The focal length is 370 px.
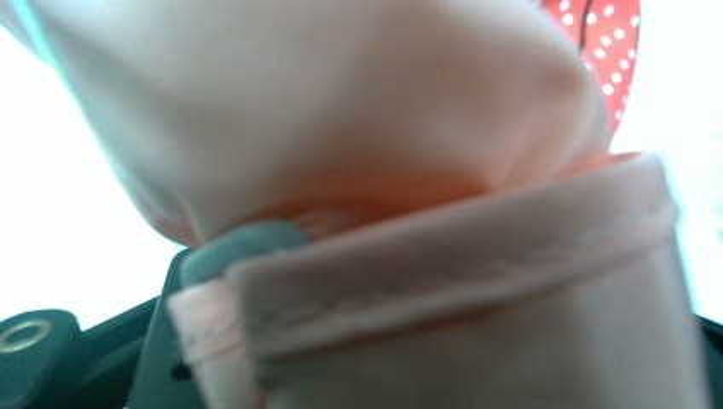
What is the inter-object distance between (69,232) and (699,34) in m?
0.580

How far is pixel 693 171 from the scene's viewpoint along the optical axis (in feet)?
1.009

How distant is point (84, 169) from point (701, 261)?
494 mm

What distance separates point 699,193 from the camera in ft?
0.989

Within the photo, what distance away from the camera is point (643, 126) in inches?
12.55

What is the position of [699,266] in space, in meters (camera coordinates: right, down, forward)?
(0.261, 0.048, 0.283)

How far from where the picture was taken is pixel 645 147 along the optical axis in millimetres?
313

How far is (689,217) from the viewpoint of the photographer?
11.63 inches

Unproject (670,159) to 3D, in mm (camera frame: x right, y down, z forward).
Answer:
(262, -39, 310)

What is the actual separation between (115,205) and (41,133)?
9.1 centimetres

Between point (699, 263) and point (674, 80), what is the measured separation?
6.56 inches

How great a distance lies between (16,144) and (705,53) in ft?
2.001

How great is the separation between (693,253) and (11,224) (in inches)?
20.89

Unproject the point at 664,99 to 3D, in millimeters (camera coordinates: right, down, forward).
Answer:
(270, -94, 327)

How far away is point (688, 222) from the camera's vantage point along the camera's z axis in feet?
0.965

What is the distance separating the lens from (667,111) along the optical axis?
32.4 centimetres

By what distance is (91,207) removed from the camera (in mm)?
290

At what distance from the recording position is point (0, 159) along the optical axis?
296mm

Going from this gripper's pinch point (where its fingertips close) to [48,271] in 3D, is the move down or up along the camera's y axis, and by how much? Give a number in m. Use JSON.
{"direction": "down", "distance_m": 0.048}

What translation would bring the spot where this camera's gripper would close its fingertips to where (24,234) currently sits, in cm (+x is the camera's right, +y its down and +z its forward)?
(-27.0, 2.1, 17.2)

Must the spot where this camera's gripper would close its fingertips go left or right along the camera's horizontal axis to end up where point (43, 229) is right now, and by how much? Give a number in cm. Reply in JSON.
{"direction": "left", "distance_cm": 25.7}

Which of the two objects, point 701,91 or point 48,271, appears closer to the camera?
point 48,271

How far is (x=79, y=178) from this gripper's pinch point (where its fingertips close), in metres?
0.302
